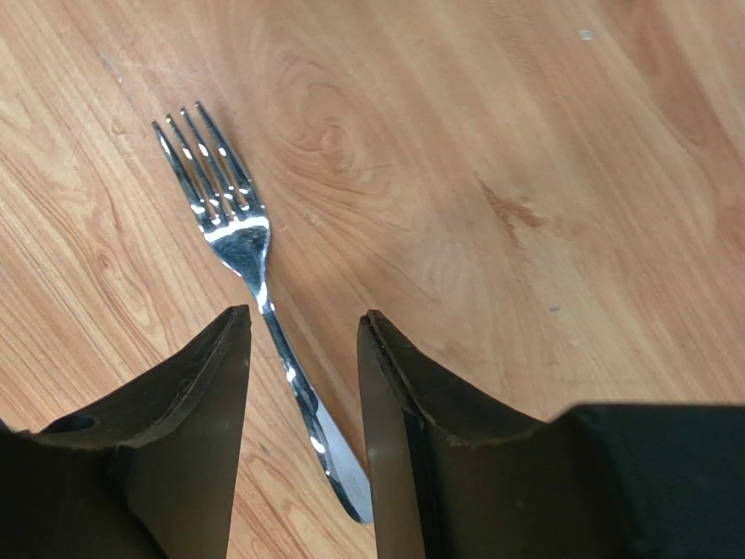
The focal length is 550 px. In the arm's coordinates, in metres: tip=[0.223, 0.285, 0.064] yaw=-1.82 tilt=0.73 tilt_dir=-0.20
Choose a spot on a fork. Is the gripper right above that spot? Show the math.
Fork: at (233, 216)
Where the gripper would land: (308, 287)
Error right in the picture ≈ -0.026 m
Error up in the picture ≈ 0.025 m
Picture right, in the arm's axes = (cos(yaw), sin(yaw)) = (cos(-1.82), sin(-1.82)) = (-0.247, -0.969)
Picture up, in the arm's axes = (-sin(yaw), cos(yaw)) = (0.969, -0.247)
Move = error right * picture right + error up * picture up = -0.026 * (-0.247, -0.969) + 0.025 * (0.969, -0.247) = (0.031, 0.019) m
Target = tip + move = (0.223, 0.285) + (0.031, 0.019) = (0.254, 0.304) m
Length of the move = sqrt(0.031^2 + 0.019^2) = 0.036 m
Lined up (within 0.02 m)? 0.036 >= 0.02, so no
